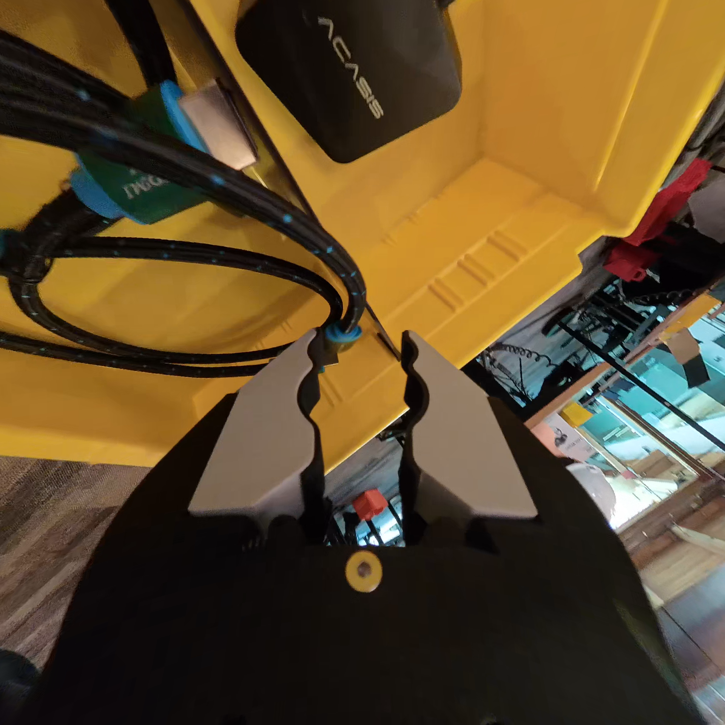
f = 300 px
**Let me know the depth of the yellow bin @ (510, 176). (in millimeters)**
193 millimeters or so.

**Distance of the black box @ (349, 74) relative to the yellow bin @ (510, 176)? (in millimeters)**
Roughly 134 millimeters.

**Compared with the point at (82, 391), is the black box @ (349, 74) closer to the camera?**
Yes

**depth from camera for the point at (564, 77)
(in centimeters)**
Approximately 13.3 centimeters.

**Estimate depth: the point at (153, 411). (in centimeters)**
Around 18.5 centimeters.

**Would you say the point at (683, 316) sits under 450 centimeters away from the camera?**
Yes

